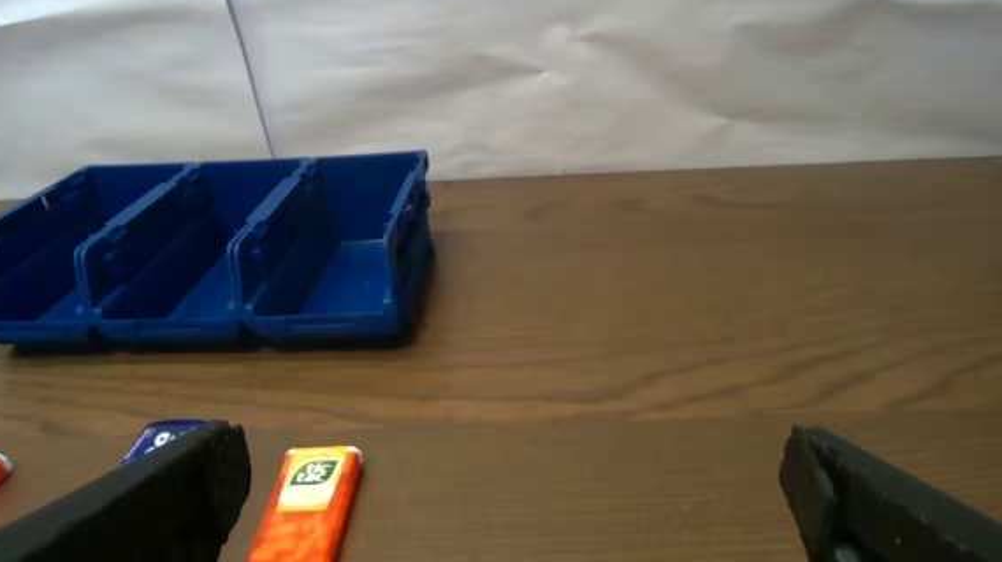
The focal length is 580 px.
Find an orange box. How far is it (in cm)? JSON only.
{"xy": [303, 525], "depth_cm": 25.0}
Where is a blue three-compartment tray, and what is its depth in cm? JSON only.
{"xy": [178, 253], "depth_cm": 42.7}
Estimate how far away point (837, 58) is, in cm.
52.4
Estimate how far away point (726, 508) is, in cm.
26.7
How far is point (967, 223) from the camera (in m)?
0.479
